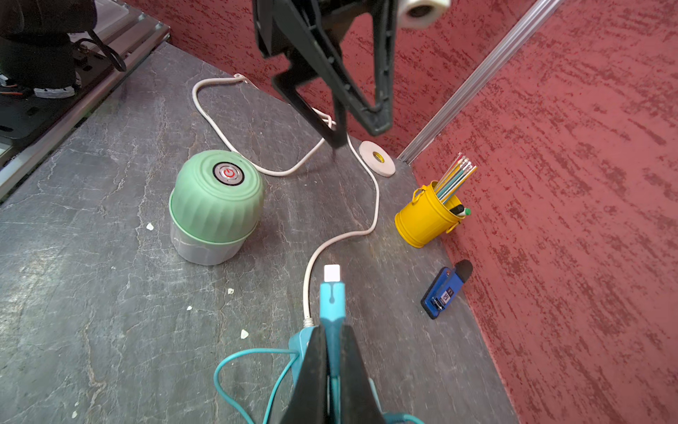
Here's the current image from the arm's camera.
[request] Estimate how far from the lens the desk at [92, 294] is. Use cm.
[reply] 21.8 centimetres
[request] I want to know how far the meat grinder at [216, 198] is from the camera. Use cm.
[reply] 21.6 centimetres
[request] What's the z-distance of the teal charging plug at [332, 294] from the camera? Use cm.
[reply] 9.8 centimetres
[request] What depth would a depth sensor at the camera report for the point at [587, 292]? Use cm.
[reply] 38.9 centimetres
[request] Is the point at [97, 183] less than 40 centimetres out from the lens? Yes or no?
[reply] Yes
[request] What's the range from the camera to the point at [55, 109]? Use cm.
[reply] 28.9 centimetres
